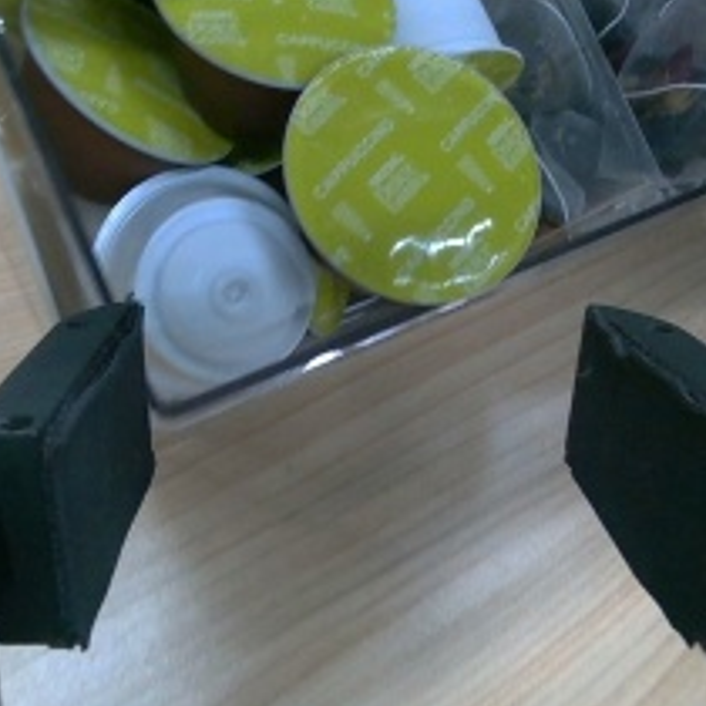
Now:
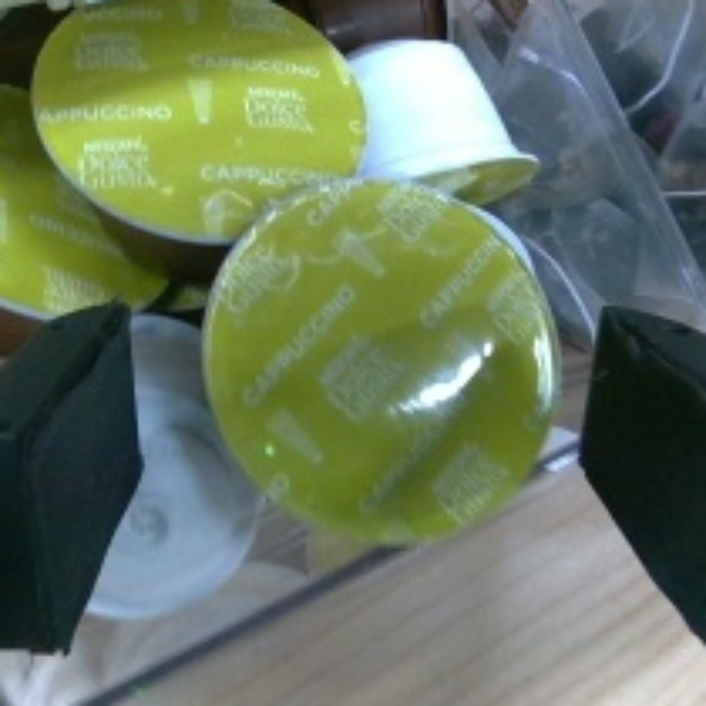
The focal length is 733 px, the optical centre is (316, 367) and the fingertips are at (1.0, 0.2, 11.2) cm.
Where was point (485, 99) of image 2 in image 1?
[480, 7]
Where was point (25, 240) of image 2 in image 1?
[133, 95]
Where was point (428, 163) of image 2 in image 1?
[439, 49]
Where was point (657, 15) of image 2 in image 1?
out of view
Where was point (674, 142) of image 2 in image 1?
[628, 63]
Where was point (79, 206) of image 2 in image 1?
[168, 79]
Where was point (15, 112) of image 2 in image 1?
[112, 6]
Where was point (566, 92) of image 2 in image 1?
[545, 19]
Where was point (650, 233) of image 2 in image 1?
[611, 128]
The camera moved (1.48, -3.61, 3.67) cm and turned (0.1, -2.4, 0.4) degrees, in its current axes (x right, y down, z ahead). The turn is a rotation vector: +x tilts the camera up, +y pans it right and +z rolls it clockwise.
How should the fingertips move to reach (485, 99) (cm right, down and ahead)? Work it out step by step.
Same point in image 1: (480, 7)
Lens distortion: small
Without the rotation = (480, 7) rotated by (-0.1, 2.4, -0.4) degrees = (510, 4)
Shift in y = 4 - 99 = -95 px
Pixels from centre = 4 - 367 = -363 px
Depth = (focal length · move down - pixels from centre · move ahead) / shift = (733 · (-3.61) - (-363) · 3.67) / (-95) = (-2646.13 - (-1332.21)) / (-95) = -1313.92 / (-95) = 13.8 cm
Right of the camera = (x - centre x) · depth / focal length = (485 - 316) · 13.8 / 733 = 3.2 cm
Down from the camera = (y - centre y) · depth / focal length = (99 - 367) · 13.8 / 733 = -5.0 cm
From the fingertips = (right, down, depth) - fingertips = (3.2, -5.0, 13.8) - (1.0, 0.2, 11.2) = (2.2, -5.2, 2.6) cm
Between the fingers? no
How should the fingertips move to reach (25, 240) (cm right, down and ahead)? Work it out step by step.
Same point in image 1: (133, 95)
Lens distortion: small
Without the rotation = (133, 95) rotated by (-0.1, 2.4, -0.4) degrees = (164, 100)
Shift in y = 100 - 240 = -140 px
Pixels from centre = 100 - 367 = -267 px
Depth = (focal length · move down - pixels from centre · move ahead) / shift = (733 · (-3.61) - (-267) · 3.67) / (-140) = (-2646.13 - (-979.89)) / (-140) = -1666.24 / (-140) = 11.9 cm
Right of the camera = (x - centre x) · depth / focal length = (25 - 316) · 11.9 / 733 = -4.7 cm
Down from the camera = (y - centre y) · depth / focal length = (240 - 367) · 11.9 / 733 = -2.1 cm
From the fingertips = (right, down, depth) - fingertips = (-4.7, -2.1, 11.9) - (1.0, 0.2, 11.2) = (-5.7, -2.3, 0.7) cm
Between the fingers? no
